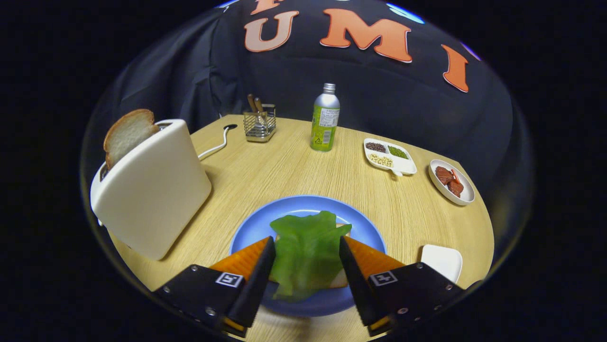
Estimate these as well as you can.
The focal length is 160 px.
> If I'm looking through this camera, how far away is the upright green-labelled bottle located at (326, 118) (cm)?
33.0 cm.
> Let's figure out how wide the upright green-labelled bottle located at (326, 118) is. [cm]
6.0 cm.
